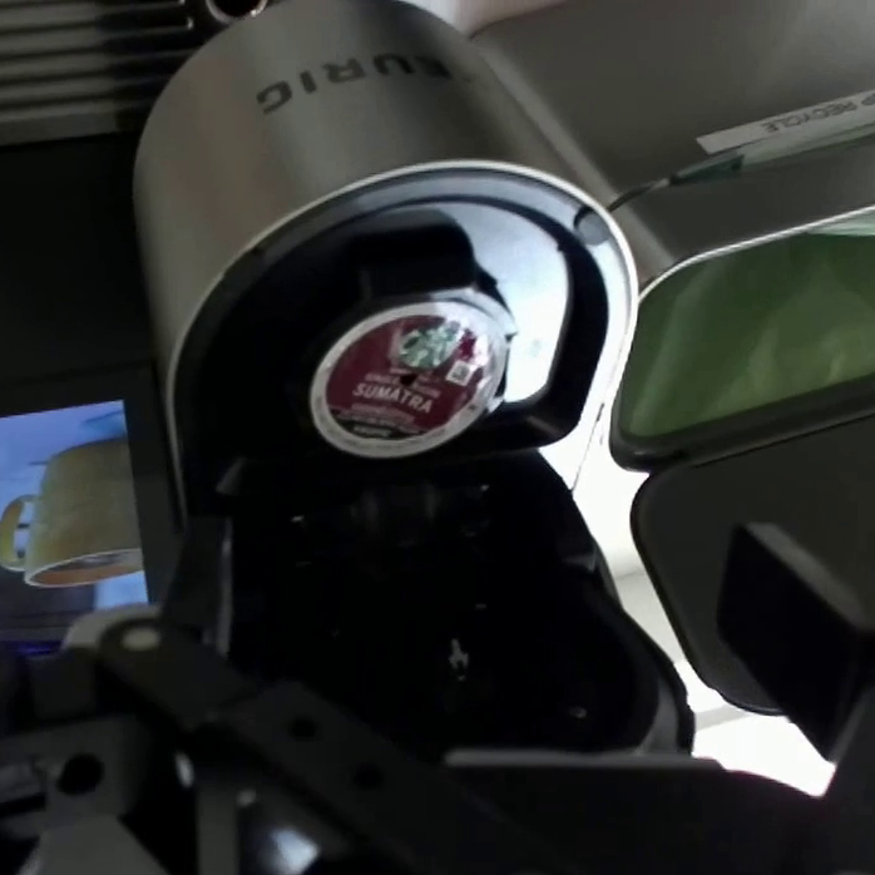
**For my lab report, what is the width of the maroon-topped coffee pod at pixel (x=415, y=376) (millimetres)?**
~51 mm

**The bin at pixel (x=848, y=164) is how far from the coffeemaker at pixel (x=309, y=125) (millimetres)?**
~252 mm

**Need the farther of the bin at pixel (x=848, y=164) and the coffeemaker at pixel (x=309, y=125) from the camera.**
the bin

